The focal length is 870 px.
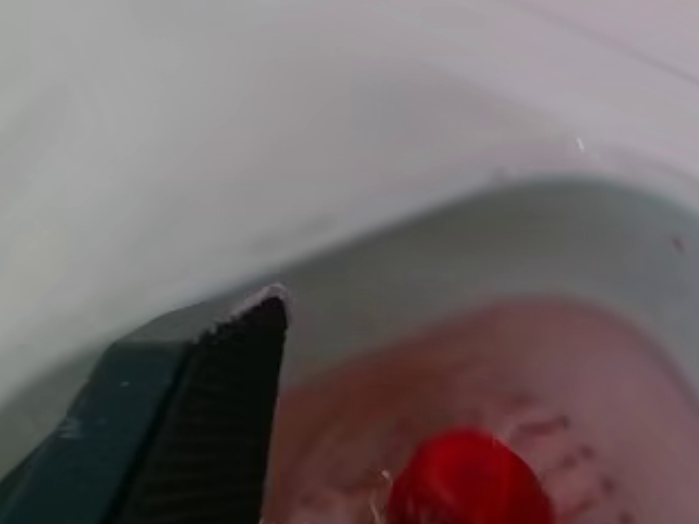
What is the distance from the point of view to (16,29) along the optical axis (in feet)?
0.827

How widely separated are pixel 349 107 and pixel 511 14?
0.061 metres

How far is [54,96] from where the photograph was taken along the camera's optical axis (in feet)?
0.792

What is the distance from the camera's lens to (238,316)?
9.0 centimetres

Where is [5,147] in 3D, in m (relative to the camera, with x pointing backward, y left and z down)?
(-0.235, 0.086, -0.029)

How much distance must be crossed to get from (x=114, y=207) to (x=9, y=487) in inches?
6.50

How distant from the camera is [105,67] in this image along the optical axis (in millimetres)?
246

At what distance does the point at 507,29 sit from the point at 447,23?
0.018 meters

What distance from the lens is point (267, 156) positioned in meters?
0.230

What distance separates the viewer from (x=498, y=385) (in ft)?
0.593

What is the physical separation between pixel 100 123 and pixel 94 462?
18.5cm

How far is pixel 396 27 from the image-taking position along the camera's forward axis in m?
0.253

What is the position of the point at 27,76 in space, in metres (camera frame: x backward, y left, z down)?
(-0.244, 0.084, -0.049)

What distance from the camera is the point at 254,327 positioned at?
9.3 centimetres

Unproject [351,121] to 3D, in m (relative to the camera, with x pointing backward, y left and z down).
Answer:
(-0.235, -0.001, -0.038)

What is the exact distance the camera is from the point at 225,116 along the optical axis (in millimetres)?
237
